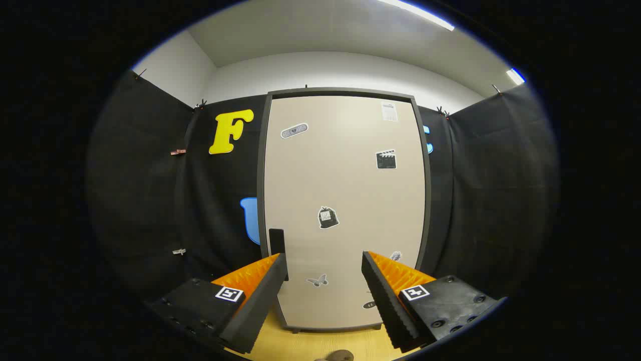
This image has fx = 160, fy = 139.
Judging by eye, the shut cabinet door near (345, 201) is 28.2 centimetres from the camera.
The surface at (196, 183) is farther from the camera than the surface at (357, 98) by 39.9 centimetres.
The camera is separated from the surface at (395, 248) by 27.7 centimetres.
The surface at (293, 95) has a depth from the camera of 30.3 centimetres.
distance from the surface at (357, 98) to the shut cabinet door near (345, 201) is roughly 24.4 centimetres
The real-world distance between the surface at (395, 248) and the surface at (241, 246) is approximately 73.3 centimetres.
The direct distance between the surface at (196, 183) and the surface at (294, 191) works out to 75.7 centimetres.
